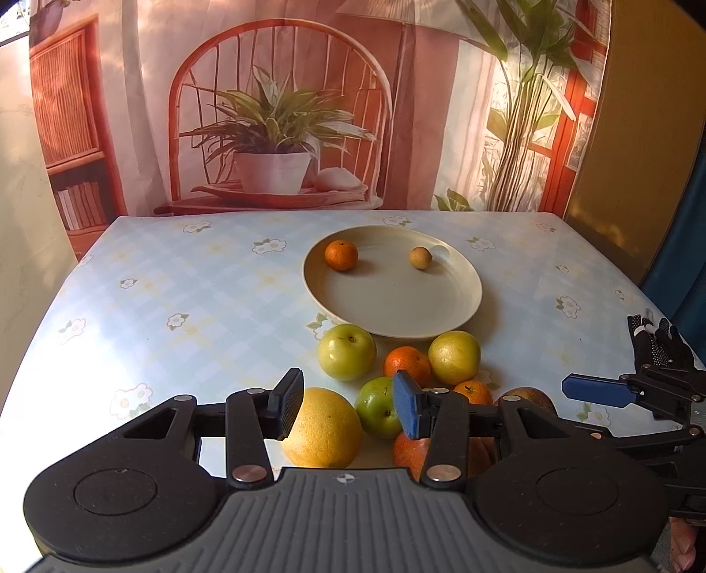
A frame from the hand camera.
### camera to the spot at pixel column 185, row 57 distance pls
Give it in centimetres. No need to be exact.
The camera is 40 centimetres from the spot at pixel column 185, row 57.

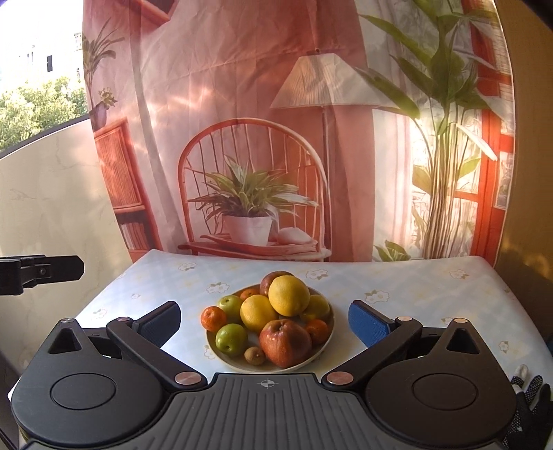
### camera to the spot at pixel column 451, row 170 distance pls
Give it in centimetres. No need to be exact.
The camera is 47 centimetres from the spot at pixel column 451, row 170.

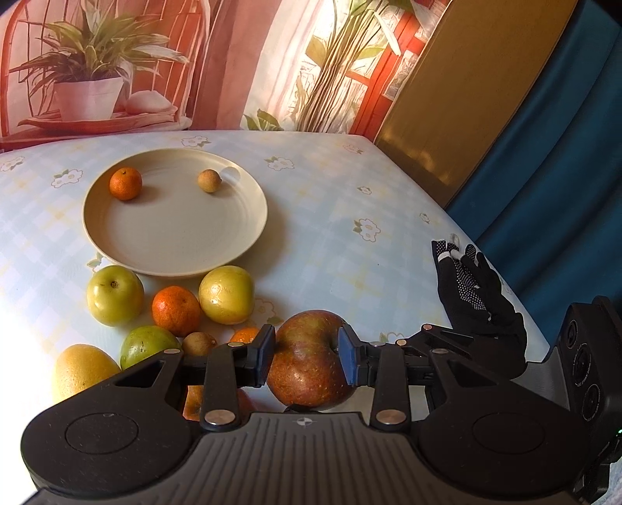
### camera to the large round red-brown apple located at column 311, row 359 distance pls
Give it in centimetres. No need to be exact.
The camera is 14 centimetres from the large round red-brown apple located at column 311, row 359.

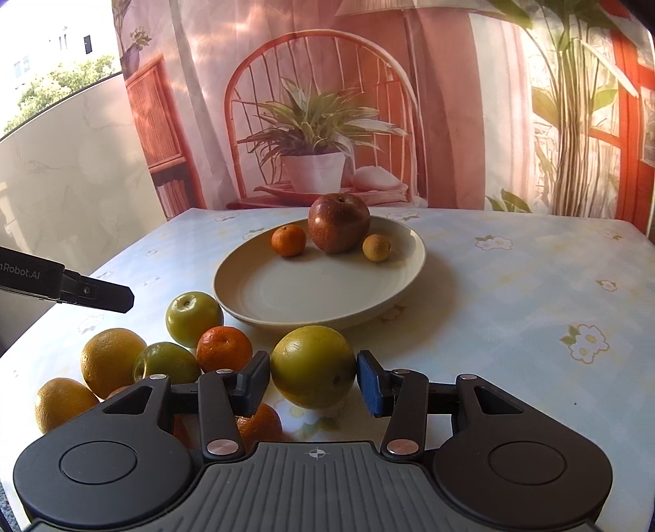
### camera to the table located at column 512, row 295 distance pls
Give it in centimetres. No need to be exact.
The camera is 22 centimetres from the table located at column 512, row 295.

